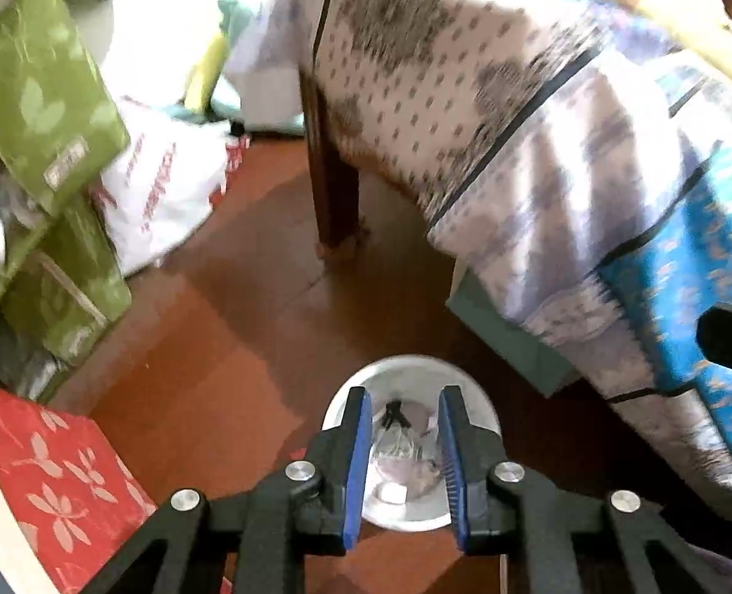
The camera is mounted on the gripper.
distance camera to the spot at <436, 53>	23.5 cm
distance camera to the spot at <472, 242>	26.7 cm
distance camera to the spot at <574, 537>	5.7 cm
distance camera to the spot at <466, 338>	61.7 cm
